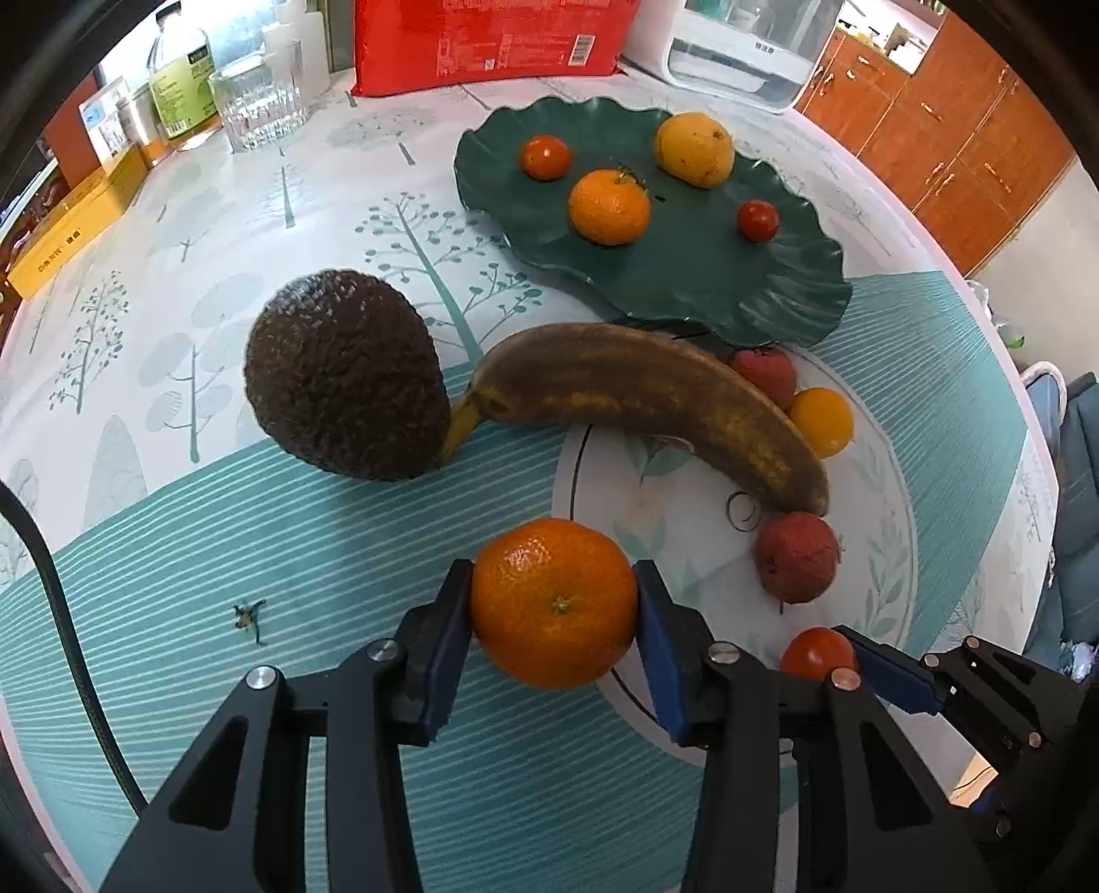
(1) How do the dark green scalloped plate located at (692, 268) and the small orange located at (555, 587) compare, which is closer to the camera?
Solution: The small orange
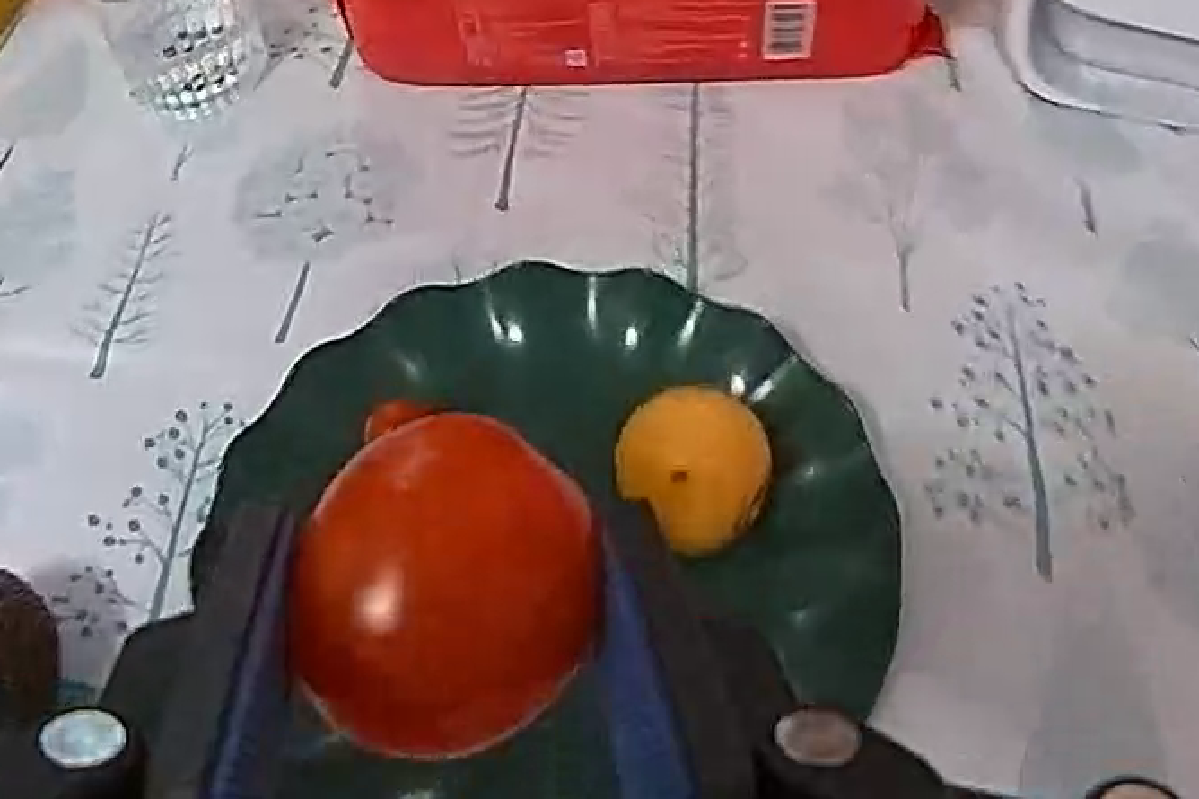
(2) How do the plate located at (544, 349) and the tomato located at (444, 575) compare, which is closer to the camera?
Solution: The tomato
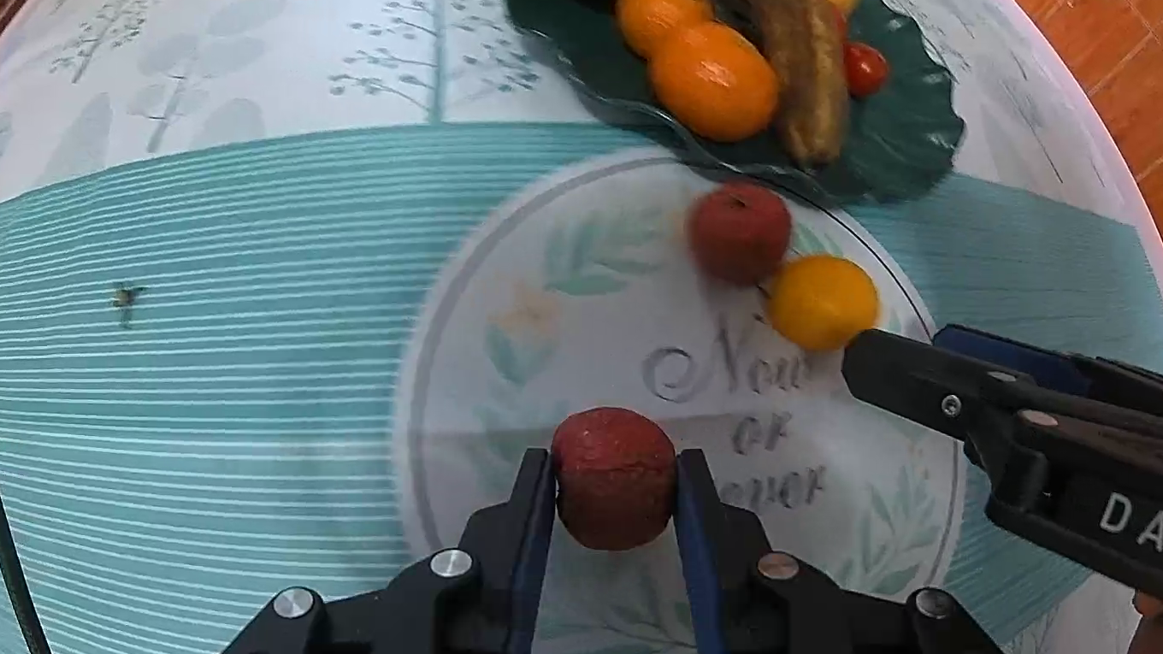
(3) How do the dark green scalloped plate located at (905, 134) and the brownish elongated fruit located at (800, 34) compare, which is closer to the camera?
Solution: The brownish elongated fruit
